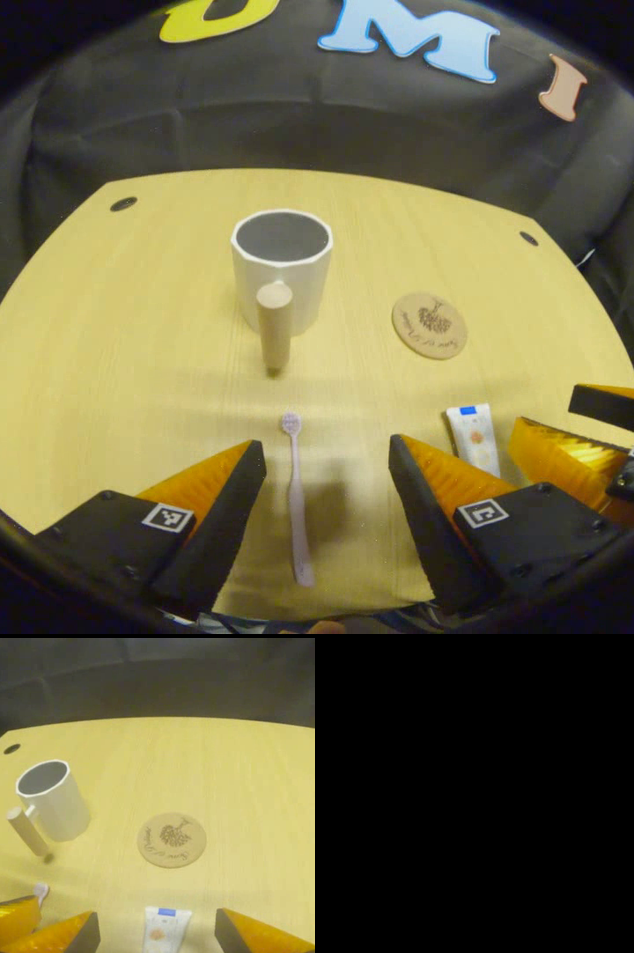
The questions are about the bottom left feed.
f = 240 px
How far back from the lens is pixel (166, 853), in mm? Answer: Maybe 280 mm.
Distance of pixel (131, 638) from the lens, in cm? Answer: It's 47.7 cm away.
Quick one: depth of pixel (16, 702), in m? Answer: About 0.669 m.
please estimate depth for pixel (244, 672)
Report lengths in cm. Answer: Estimated at 47.5 cm.
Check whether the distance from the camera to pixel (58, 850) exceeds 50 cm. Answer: No.
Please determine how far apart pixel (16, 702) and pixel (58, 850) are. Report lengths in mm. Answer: Just about 714 mm.
